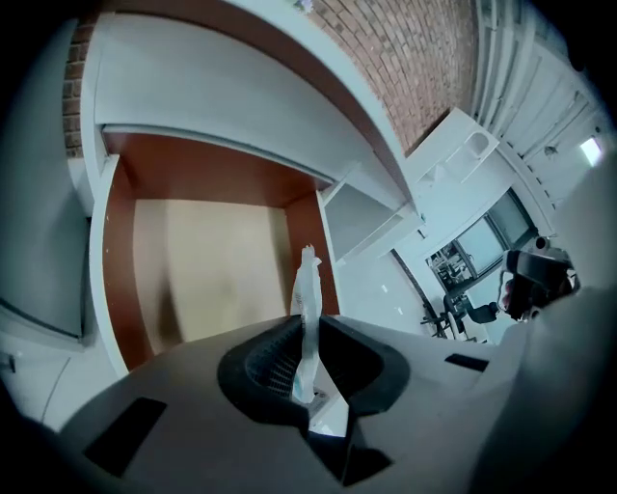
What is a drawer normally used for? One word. Storage
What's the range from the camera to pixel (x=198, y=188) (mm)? Roughly 170 millimeters.
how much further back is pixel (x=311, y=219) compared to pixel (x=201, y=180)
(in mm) Around 119 millimeters, I think.
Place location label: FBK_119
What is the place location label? The place location label is FBK_119.
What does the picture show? A gripper holds a thin whitish item near an open drawer in a room with brick-patterned surfaces.
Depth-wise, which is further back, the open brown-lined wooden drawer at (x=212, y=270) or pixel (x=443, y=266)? I'd go with pixel (x=443, y=266).
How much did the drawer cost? Can't tell from the photo.
